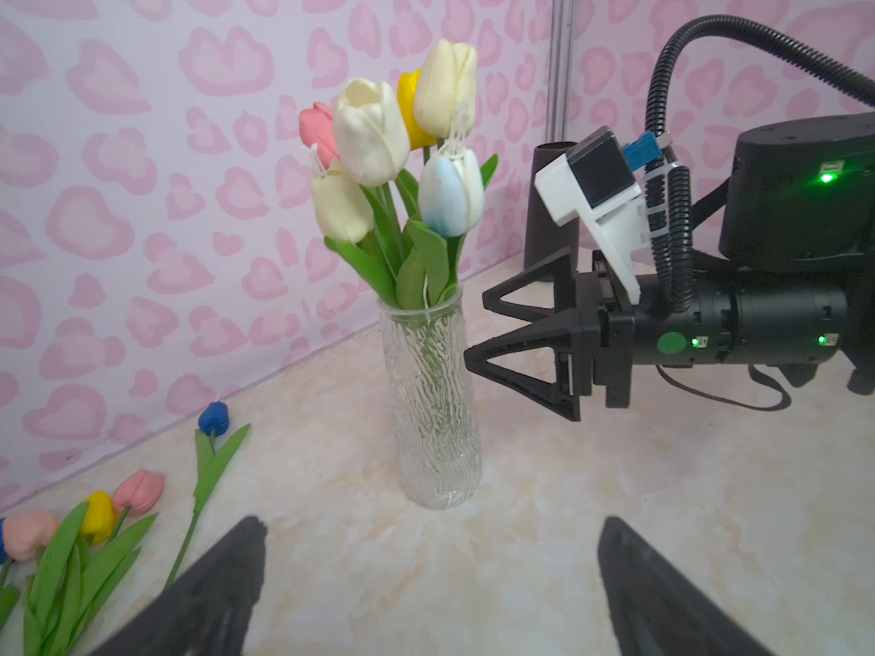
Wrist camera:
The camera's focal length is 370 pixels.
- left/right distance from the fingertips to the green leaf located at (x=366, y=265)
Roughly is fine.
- left by 37 mm
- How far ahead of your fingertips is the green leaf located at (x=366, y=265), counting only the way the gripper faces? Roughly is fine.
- 169 mm
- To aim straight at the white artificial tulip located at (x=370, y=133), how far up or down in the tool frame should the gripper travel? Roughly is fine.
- up by 87 mm
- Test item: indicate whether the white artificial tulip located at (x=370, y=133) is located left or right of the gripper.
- left
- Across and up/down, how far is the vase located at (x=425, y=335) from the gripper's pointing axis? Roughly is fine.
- right by 1 mm / down by 36 mm
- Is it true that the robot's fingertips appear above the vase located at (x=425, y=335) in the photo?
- no
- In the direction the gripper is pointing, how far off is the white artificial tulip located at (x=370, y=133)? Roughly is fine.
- 120 mm
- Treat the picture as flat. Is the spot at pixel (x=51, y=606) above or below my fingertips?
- below
